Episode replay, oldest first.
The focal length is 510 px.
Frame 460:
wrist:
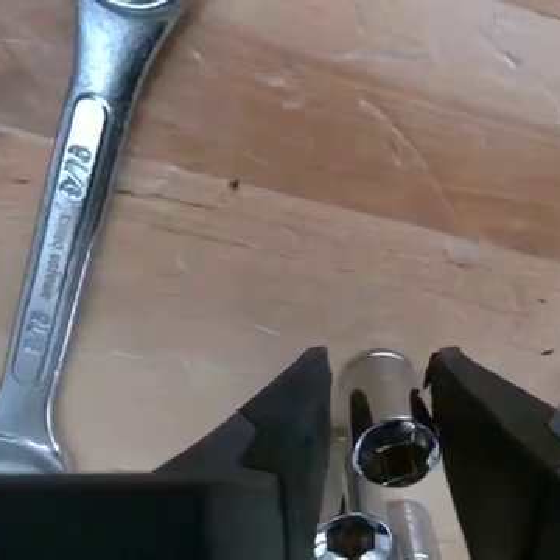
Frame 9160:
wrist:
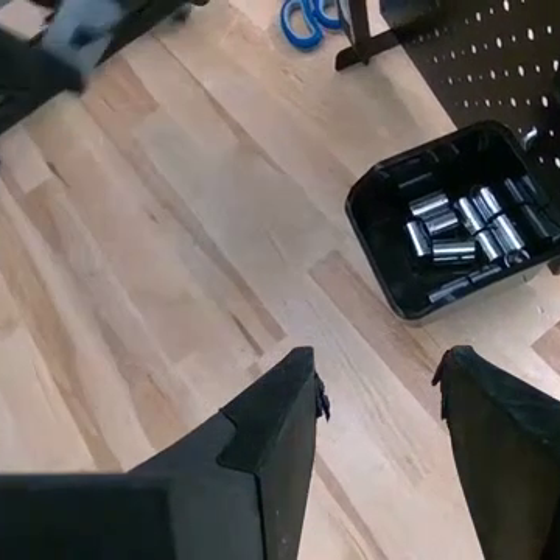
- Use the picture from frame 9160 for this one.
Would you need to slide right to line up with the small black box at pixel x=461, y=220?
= Yes
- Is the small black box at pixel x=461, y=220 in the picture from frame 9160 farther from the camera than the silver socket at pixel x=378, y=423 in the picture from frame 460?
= Yes
